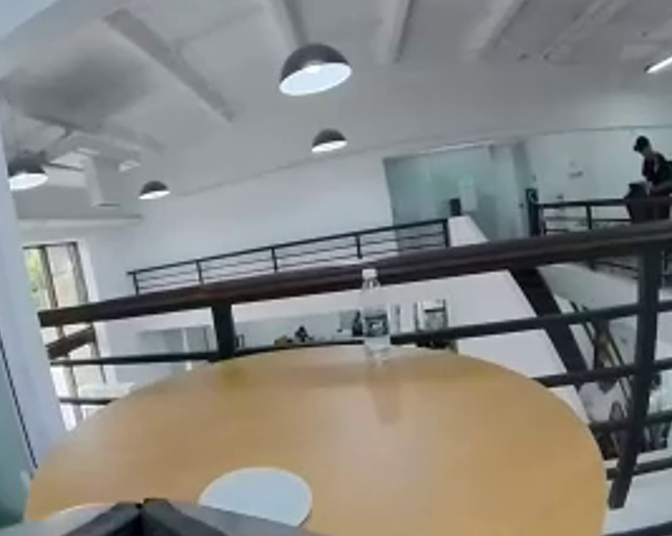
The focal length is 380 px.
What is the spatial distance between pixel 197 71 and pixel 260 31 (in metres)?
1.089

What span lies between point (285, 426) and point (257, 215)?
6488 millimetres

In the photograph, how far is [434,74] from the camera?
6.629 metres

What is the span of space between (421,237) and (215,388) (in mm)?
6588

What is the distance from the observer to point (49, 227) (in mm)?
4586

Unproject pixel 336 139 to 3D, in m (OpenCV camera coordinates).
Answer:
(0.071, -1.915, 5.939)

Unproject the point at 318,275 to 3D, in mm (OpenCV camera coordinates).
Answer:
(-51, 22, 1189)

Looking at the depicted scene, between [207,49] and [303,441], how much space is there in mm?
5116

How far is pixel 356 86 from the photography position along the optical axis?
21.740 ft

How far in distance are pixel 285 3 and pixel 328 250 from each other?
4.044 m

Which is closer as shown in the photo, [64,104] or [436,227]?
[64,104]

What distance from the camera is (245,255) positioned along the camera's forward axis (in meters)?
6.917

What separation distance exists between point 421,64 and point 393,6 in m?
1.954

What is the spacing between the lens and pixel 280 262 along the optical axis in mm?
7010

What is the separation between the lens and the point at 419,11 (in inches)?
201.69

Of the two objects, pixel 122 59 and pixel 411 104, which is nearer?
pixel 122 59

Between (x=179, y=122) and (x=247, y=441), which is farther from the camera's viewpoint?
(x=179, y=122)

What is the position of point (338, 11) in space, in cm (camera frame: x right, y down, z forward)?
(27.7, -320.8, 466.7)

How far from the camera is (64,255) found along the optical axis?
519.3cm

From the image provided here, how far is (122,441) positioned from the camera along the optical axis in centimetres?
62.8

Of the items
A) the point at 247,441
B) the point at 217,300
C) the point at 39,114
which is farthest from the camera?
the point at 39,114

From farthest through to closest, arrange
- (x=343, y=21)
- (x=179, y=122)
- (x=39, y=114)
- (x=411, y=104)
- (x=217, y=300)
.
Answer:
(x=411, y=104)
(x=179, y=122)
(x=343, y=21)
(x=39, y=114)
(x=217, y=300)

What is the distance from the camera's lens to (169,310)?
121.0 centimetres
